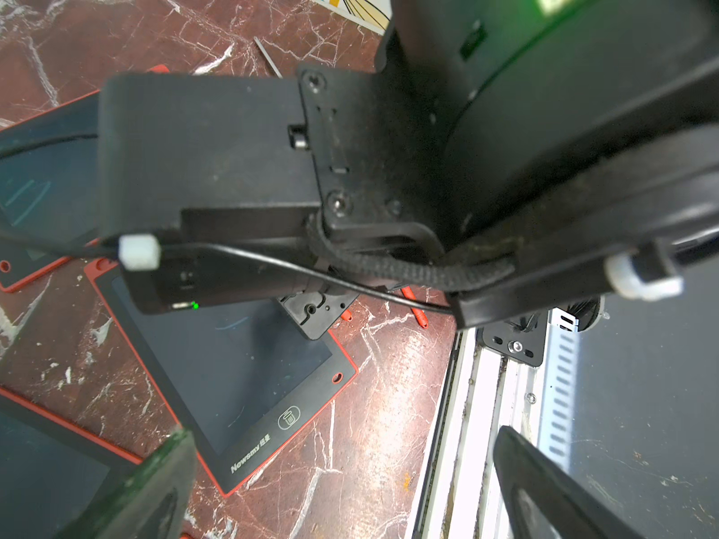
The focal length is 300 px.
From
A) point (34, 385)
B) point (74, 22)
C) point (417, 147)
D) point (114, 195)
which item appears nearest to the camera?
point (114, 195)

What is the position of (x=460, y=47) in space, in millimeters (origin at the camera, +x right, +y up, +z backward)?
(21, 43, -64)

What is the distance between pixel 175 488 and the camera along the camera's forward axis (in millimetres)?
81

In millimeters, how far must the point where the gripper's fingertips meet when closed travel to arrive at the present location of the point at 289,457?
198

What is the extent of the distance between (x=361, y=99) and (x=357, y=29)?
1.374ft

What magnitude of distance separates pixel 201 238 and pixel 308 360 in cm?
22.5

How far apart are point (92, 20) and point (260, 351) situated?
403 millimetres

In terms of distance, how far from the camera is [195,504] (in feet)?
0.764

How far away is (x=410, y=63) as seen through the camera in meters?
0.085

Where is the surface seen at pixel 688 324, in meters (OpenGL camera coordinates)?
(0.394, -0.061, -0.386)

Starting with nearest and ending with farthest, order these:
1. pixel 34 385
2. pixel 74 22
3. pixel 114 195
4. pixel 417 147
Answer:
pixel 114 195
pixel 417 147
pixel 34 385
pixel 74 22

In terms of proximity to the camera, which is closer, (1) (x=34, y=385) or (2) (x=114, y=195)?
(2) (x=114, y=195)

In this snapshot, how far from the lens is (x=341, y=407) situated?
277 millimetres

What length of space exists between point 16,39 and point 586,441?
28.08 inches

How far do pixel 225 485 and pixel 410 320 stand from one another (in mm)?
211

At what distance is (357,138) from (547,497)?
9.6 cm

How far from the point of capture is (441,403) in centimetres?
30.4

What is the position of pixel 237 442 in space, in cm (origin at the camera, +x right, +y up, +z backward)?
(-10.3, -13.6, -24.8)

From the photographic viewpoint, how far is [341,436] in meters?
0.271

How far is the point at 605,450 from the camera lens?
0.319 metres

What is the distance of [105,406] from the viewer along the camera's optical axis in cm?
23.5

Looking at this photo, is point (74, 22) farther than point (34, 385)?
Yes

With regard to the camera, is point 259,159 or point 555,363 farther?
point 555,363

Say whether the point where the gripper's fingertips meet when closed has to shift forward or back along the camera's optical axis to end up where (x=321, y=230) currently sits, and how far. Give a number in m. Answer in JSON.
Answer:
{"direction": "back", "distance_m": 0.019}

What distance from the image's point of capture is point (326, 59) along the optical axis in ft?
1.273

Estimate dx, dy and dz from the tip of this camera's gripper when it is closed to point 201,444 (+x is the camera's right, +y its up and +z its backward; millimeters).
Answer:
(-125, -85, -147)

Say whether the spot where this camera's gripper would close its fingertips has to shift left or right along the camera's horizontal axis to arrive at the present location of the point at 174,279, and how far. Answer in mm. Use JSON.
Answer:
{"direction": "left", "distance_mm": 44}
